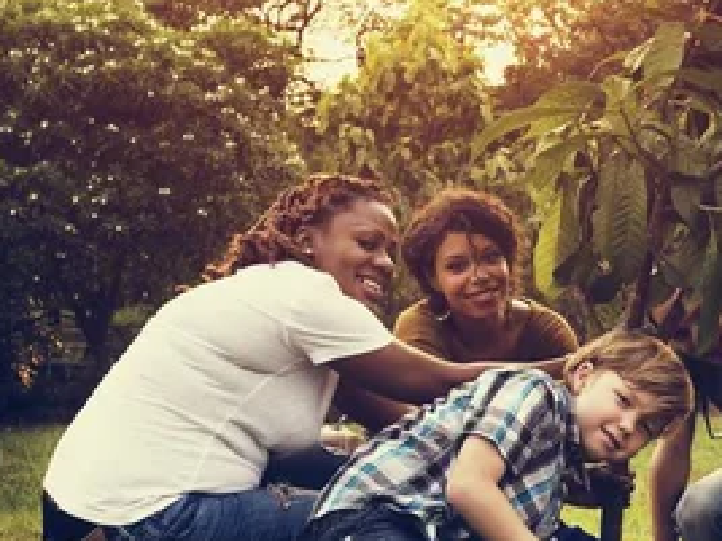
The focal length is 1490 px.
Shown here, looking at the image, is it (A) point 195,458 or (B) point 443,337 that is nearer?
(A) point 195,458

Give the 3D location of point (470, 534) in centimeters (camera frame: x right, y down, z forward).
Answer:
(24, 59, 332)

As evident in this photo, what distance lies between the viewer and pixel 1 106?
15.7 m

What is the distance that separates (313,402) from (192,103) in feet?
40.9

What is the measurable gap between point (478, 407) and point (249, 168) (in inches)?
522

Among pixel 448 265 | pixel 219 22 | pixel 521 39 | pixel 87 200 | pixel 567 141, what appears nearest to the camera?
pixel 567 141

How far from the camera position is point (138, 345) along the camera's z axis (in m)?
3.73

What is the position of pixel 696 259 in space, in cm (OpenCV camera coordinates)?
(76, -3, 332)

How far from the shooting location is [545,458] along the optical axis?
127 inches

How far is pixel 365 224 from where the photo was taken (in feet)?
12.7

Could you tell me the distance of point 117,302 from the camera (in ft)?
53.9

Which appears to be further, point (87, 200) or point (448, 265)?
point (87, 200)

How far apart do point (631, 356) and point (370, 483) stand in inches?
25.5

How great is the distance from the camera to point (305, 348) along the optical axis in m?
3.56

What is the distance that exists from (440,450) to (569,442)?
11.4 inches

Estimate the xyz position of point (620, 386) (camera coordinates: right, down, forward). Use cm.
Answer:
(56, 25, 320)

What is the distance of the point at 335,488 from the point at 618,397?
676 mm

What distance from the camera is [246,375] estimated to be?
362cm

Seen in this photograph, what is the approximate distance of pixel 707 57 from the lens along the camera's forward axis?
3.45 m

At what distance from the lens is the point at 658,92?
3382mm

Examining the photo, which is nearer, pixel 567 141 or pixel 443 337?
pixel 567 141

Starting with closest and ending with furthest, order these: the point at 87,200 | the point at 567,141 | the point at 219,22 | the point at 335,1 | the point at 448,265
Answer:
the point at 567,141
the point at 448,265
the point at 87,200
the point at 219,22
the point at 335,1

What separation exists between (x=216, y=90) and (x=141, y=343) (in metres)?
12.8
